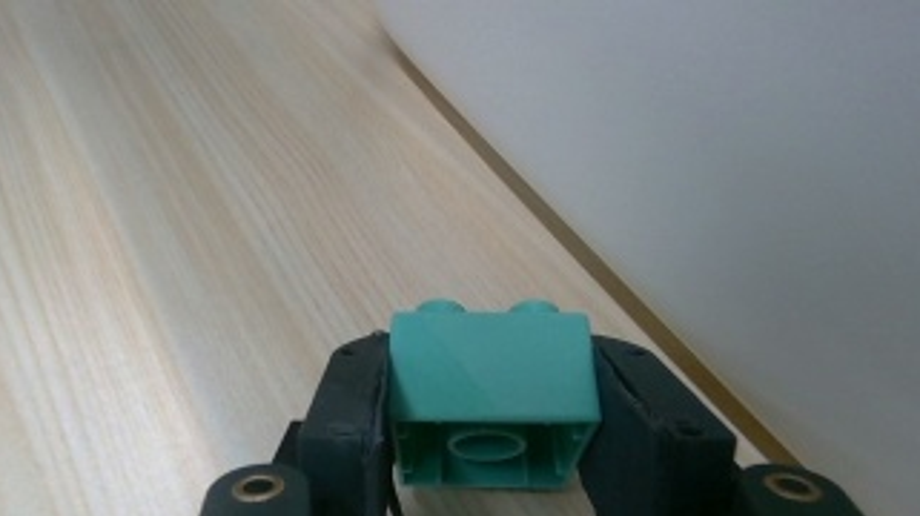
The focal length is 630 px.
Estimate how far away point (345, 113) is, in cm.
18.0
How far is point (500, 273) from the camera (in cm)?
14.8
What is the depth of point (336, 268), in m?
0.15
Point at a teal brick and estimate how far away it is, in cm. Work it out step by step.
Location: (491, 394)
Opposite edges: (391, 395), (597, 395)
Span in the image = 597 - 391 = 206 px
Physical span ~ 2.7 cm
Distance = focal length * physical span / span in the image = 630 * 2.7 / 206 = 8.3 cm
